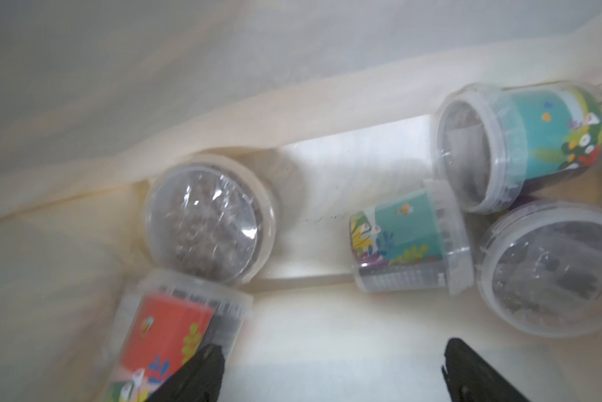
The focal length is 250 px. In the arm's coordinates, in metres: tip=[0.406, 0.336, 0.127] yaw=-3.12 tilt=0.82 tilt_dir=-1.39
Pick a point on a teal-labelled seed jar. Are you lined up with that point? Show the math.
Teal-labelled seed jar: pixel (517, 140)
Where the gripper would land if it went straight down: (360, 335)
Error right in the image ~ 0.095 m
Error up in the image ~ 0.099 m
Image right, in the arm's axes = (cos(yaw), sin(yaw)) = (cos(-3.12), sin(-3.12)) = (-1.000, -0.022)
Image up, in the arm's axes = (-sin(yaw), cos(yaw)) = (0.022, -1.000)
Move = error right * image right + error up * image up = 0.095 * (-1.000, -0.022) + 0.099 * (0.022, -1.000) = (-0.093, -0.101) m
New position = tip + move = (0.406, 0.336) + (-0.093, -0.101) = (0.313, 0.235) m
Length of the move = sqrt((-0.093)**2 + (-0.101)**2) = 0.137 m
Lined up (within 0.02 m)? 0.137 >= 0.02, so no
